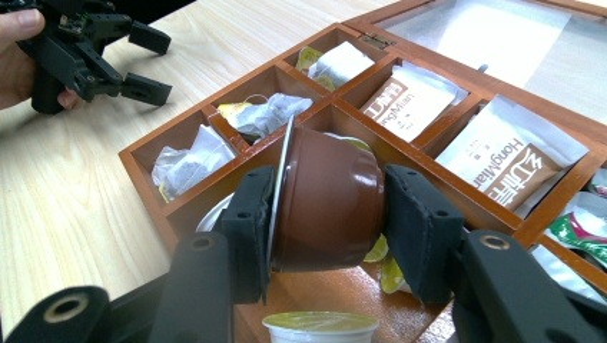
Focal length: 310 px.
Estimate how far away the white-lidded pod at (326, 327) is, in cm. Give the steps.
Actual span ≈ 4.7 cm
Edges: (265, 327), (377, 327)
Apparent span = 377 − 265 = 112 px
Distance from the camera = focal length × actual span ÷ apparent span = 310 × 4.7 ÷ 112 = 13.0 cm
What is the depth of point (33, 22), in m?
0.24
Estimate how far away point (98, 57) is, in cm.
26.7
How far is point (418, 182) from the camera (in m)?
0.09
